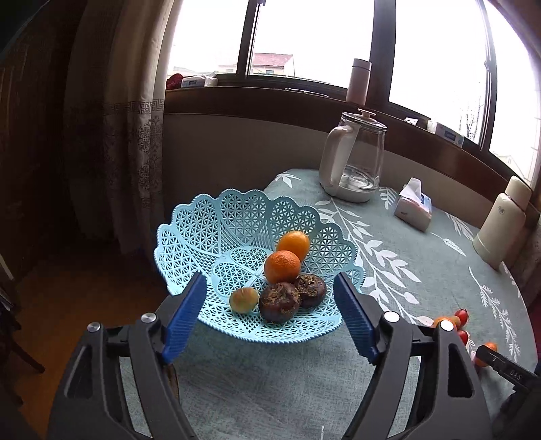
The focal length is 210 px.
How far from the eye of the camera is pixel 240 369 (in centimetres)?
14.5

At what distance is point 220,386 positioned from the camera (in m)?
0.129

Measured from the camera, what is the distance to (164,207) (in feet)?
3.263

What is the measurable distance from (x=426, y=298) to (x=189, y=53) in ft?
3.966

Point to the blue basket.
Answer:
(237, 217)

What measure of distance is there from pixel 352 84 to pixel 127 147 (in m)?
0.949

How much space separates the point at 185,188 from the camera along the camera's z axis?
89.6cm

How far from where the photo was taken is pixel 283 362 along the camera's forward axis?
6.18 inches

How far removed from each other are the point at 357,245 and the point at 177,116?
0.836 meters

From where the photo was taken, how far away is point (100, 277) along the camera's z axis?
92.1 centimetres

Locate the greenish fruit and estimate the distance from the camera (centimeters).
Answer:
[243,300], 18.1 centimeters

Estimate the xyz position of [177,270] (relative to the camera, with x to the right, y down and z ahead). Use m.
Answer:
(-0.089, 0.048, 0.186)

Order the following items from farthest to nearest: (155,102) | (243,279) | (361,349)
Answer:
(155,102), (243,279), (361,349)

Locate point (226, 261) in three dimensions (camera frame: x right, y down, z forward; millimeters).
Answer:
(-51, 48, 248)

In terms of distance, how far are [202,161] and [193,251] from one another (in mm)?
668

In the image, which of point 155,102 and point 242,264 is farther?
point 155,102

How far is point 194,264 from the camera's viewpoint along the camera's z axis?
0.220 m

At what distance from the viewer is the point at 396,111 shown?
0.599 m

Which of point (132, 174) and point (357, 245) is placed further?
point (132, 174)
